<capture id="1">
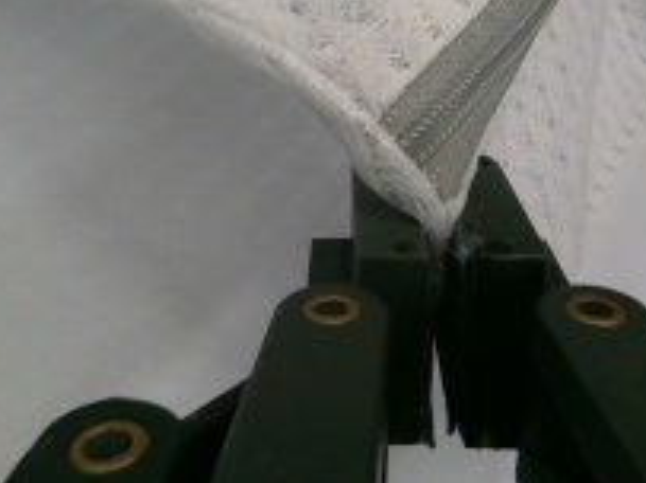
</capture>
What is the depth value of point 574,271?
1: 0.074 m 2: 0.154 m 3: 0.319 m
2: 0.154 m
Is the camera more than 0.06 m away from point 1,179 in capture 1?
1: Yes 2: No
1: Yes
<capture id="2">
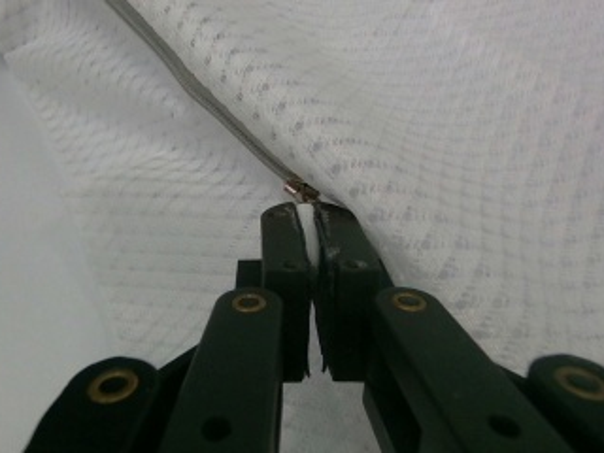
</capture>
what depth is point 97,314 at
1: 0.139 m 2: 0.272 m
1: 0.139 m
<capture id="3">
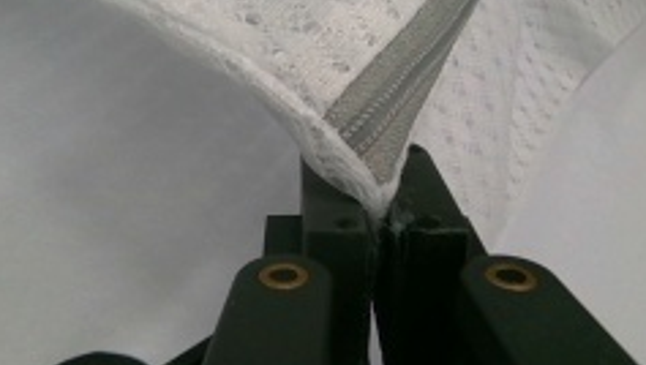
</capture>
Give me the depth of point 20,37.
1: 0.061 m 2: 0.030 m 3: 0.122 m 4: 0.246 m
3: 0.122 m
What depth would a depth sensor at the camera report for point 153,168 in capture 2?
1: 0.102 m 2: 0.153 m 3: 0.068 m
2: 0.153 m
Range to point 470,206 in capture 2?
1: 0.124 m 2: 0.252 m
1: 0.124 m
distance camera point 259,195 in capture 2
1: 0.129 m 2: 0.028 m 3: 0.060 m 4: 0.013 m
1: 0.129 m
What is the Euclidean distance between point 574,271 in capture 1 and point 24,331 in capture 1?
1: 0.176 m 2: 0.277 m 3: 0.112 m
3: 0.112 m
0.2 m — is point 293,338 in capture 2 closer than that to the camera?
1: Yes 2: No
1: Yes
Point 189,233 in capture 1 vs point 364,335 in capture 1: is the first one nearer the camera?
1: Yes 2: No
2: No
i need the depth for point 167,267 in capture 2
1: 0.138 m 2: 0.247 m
1: 0.138 m
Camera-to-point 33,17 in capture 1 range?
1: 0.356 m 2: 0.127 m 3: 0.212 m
2: 0.127 m
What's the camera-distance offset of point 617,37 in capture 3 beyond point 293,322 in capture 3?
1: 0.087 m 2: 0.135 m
2: 0.135 m
